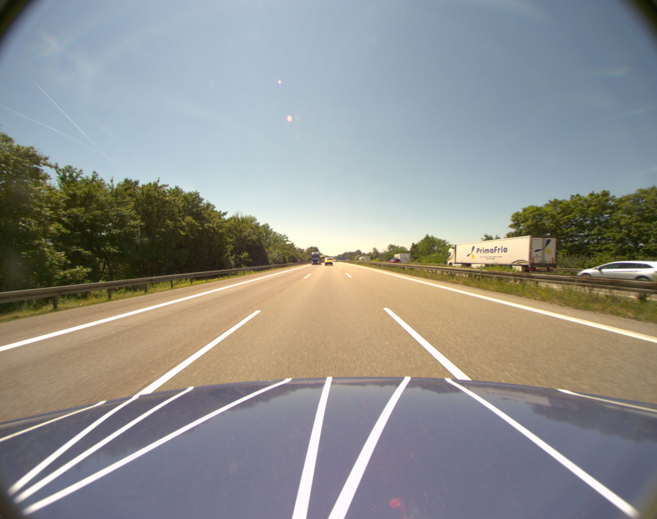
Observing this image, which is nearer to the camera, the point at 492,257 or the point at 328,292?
the point at 328,292

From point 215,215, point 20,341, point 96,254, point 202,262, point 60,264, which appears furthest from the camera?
point 215,215

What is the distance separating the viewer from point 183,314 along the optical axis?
742 cm

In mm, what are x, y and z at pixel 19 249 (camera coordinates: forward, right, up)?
(9679, -13035, 519)

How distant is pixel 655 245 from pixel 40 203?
46.4 meters

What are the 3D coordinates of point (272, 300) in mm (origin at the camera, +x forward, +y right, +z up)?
(9507, -2350, -1569)

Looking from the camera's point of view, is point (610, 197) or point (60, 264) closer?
point (60, 264)

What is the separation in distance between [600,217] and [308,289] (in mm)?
40153

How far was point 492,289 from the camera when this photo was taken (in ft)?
35.3

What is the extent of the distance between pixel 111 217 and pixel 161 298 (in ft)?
33.5

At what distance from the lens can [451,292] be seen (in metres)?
10.4

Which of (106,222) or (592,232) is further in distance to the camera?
(592,232)

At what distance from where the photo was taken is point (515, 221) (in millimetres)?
38467

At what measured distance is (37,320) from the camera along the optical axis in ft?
22.7

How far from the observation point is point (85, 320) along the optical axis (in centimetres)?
691

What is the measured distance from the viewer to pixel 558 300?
7.64 meters

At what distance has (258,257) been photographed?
4006 cm

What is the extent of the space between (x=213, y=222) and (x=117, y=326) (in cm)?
1991

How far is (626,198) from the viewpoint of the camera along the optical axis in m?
24.9

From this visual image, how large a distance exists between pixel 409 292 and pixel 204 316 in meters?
8.54

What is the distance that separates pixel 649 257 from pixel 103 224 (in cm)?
4848

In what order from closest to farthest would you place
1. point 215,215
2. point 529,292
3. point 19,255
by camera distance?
point 529,292
point 19,255
point 215,215

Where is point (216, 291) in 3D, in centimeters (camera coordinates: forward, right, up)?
(1250, -614, -160)
